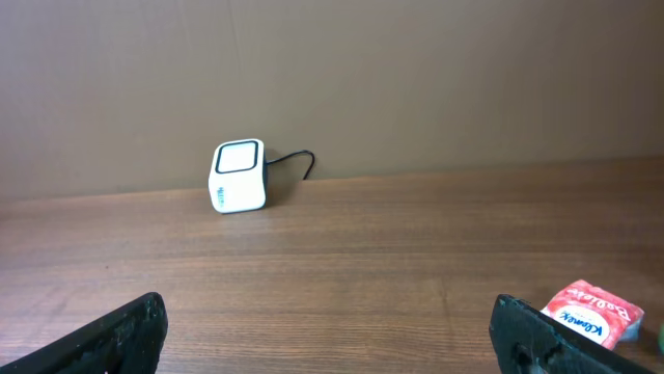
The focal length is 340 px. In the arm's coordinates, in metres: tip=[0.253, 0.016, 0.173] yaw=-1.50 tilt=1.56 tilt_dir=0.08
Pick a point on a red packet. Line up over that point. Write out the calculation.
Red packet: at (586, 308)
Where the gripper would land: below the image
Offset right in the image ≈ 0.189 m
Offset up in the image ≈ 0.131 m
Image right, in the arm's axes = (cos(yaw), sin(yaw)) = (cos(-1.50), sin(-1.50)) = (0.071, -0.997)
Image up, in the arm's axes = (-sin(yaw), cos(yaw)) = (0.997, 0.071)
Move = offset right × image right + offset up × image up = 0.189 × (0.071, -0.997) + 0.131 × (0.997, 0.071) = (0.144, -0.179) m
Goal = tip + move = (0.253, 0.016) + (0.144, -0.179) = (0.397, -0.163) m
Length of the move = √(0.144² + (-0.179)²) = 0.230 m
Lined up before moving (within 0.02 m)? 0.230 ≥ 0.02, so no
